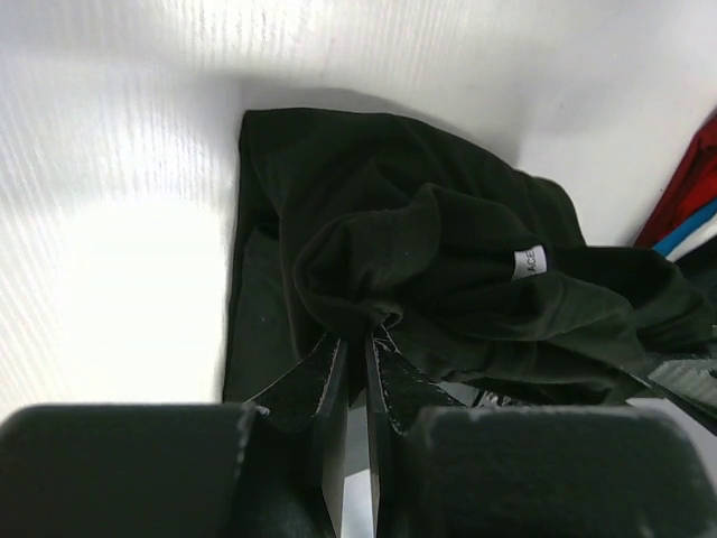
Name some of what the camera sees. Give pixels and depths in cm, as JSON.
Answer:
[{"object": "small white neck label", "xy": [529, 261], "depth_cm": 17.3}]

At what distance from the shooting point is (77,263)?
221mm

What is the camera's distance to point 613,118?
0.326m

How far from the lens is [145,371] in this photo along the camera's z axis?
28.2cm

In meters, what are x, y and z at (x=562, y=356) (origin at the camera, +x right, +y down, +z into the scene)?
(0.092, 0.033, 0.196)

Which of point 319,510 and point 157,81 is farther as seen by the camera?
point 157,81

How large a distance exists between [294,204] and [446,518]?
173 millimetres

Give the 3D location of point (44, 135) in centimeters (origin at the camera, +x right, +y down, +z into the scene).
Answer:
(-13.0, -6.2, 18.1)

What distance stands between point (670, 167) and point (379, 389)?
461mm

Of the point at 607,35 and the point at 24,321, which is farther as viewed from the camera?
the point at 607,35

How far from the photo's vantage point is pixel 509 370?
0.580ft

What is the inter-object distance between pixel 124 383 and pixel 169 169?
0.495ft

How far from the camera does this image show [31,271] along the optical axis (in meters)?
0.214

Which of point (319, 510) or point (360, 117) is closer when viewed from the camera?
point (319, 510)

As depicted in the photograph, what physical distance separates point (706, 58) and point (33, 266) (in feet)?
1.561

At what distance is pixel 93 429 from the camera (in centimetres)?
3.2

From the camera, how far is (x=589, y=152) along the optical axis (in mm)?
338

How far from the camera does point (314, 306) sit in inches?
5.18
